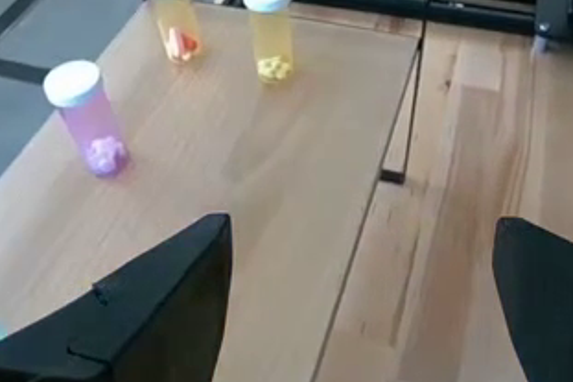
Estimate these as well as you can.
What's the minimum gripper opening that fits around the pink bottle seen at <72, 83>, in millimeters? 23
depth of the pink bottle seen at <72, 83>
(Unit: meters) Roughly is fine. 0.28
